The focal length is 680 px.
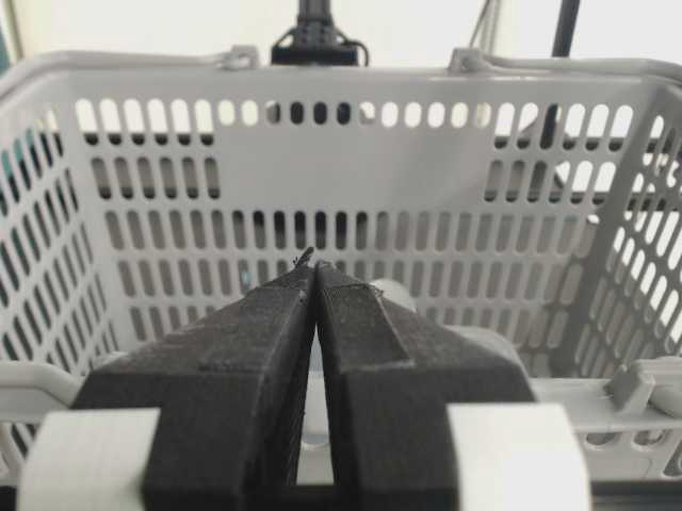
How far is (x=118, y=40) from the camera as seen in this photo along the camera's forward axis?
109.5 cm

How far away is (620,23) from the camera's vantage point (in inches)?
45.17

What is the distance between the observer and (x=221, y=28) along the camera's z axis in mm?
1076

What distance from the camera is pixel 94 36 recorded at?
1.095 m

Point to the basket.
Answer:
(321,181)

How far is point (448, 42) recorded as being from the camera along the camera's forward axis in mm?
1107

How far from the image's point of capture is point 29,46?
3.636 ft

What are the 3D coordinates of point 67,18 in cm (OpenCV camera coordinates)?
(-41.8, -37.2, 108.2)

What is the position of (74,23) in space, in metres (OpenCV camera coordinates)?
(-0.409, -0.365, 1.086)

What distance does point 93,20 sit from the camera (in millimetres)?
1082

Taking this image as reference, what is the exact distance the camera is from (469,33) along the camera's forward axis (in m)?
1.101
